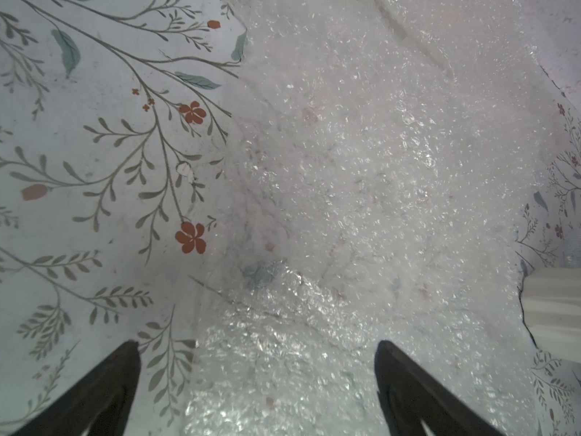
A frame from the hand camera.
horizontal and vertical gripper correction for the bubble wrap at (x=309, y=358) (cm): right by 2.7, down by 5.4
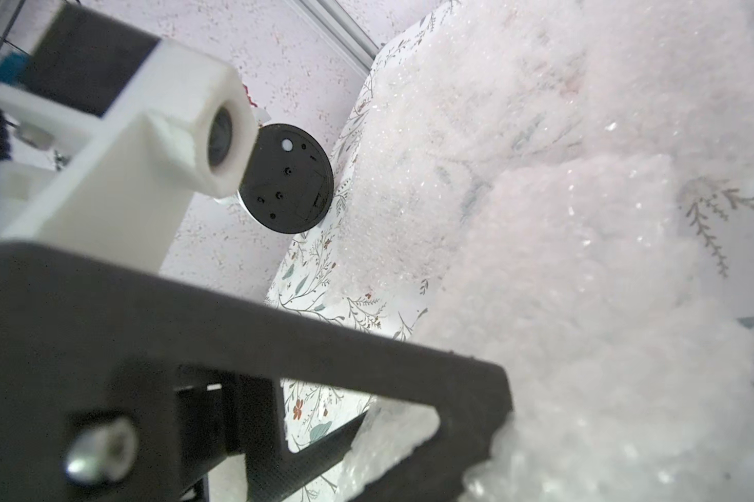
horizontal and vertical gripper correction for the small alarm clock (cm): left by 15.8, up by 2.5
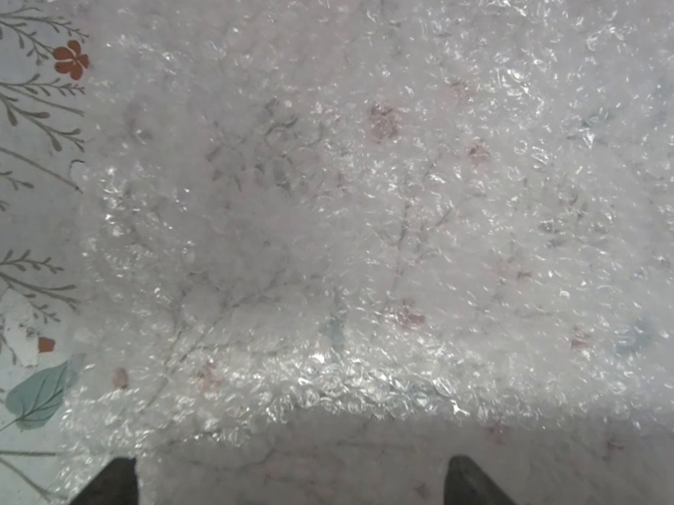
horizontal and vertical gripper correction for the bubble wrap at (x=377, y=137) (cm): right by 3.0, up by 4.8
